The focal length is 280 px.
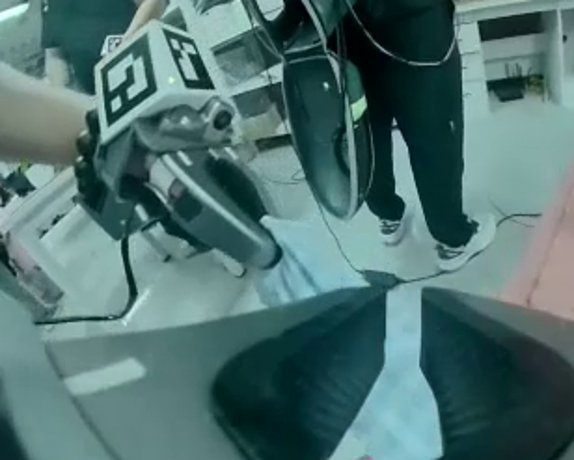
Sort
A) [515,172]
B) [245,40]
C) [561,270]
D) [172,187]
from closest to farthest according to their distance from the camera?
1. [561,270]
2. [172,187]
3. [515,172]
4. [245,40]

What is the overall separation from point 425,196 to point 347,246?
546 millimetres

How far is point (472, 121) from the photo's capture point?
1.421 meters

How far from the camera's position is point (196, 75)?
0.710 ft

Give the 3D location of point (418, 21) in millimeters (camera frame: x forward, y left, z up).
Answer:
(434, -245, 438)

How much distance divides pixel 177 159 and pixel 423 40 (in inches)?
22.04

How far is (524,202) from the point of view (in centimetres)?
86.8

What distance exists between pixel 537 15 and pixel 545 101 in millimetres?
632

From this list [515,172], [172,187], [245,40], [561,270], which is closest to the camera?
[561,270]

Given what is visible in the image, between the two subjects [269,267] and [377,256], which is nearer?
[269,267]

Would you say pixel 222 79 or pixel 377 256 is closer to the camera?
pixel 377 256

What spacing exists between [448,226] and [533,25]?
169.6cm

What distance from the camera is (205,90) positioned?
225 mm

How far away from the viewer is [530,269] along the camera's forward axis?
0.139 meters

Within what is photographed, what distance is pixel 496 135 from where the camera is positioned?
1.219 m

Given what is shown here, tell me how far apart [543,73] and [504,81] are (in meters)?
0.316

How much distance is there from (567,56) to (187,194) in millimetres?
2331

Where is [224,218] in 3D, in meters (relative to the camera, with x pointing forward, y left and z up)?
(0.207, 0.043, 0.007)

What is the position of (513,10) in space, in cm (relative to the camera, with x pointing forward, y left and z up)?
(85.0, -114.9, 118.7)

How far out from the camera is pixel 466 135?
1.364m

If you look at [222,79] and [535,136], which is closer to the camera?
[535,136]

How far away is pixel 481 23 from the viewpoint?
1.210 metres

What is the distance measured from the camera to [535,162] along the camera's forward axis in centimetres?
94.1
